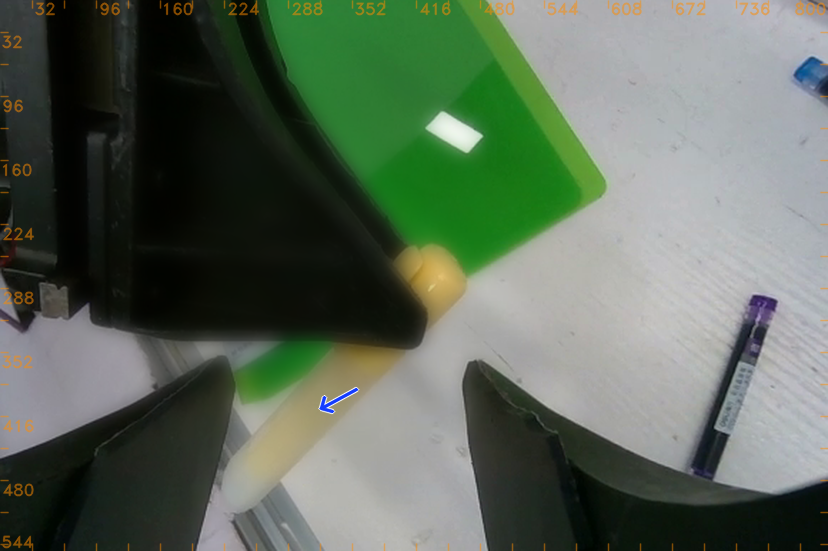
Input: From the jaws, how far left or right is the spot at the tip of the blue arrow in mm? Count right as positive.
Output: -10
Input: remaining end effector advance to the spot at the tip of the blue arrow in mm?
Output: 7
